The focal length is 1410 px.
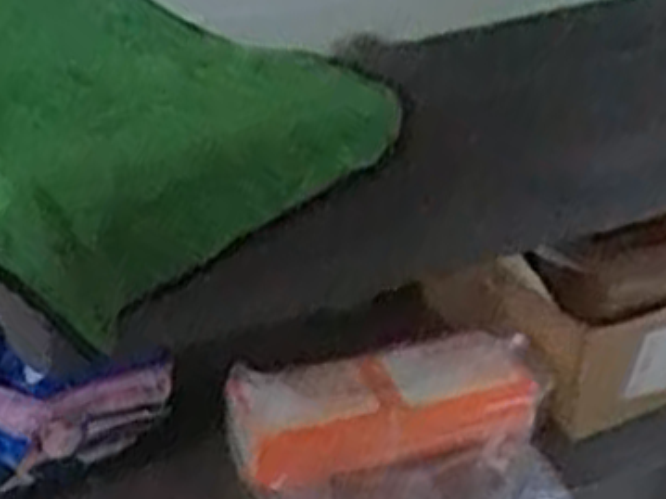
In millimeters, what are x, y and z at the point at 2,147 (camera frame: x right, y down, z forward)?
(-208, -65, 878)

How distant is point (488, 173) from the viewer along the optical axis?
118.7 cm

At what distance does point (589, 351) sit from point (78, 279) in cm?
51.3

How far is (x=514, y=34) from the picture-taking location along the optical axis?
970 mm

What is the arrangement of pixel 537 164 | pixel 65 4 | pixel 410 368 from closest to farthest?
pixel 65 4, pixel 537 164, pixel 410 368

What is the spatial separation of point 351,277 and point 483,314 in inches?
7.28

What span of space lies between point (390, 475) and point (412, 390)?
0.087 metres

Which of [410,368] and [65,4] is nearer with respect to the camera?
[65,4]

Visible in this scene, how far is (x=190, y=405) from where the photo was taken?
123.7 centimetres

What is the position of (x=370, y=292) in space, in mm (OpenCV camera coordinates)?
(38, 45, 1468)

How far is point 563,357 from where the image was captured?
3.984 ft

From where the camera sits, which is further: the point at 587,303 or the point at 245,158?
the point at 587,303

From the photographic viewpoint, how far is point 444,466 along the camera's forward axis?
1242mm

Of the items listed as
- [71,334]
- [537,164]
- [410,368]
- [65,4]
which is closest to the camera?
[71,334]

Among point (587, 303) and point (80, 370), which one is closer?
point (80, 370)

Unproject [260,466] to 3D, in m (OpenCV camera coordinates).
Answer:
(-0.062, 0.187, 1.204)

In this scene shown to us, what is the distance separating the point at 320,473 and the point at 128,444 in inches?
6.62

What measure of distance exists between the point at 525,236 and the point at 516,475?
8.29 inches

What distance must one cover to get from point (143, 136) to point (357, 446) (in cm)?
44.7

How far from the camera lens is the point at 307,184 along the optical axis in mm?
859

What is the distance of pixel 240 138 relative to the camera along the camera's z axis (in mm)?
890

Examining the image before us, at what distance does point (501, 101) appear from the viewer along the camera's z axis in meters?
1.073

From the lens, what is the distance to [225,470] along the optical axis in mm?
1213
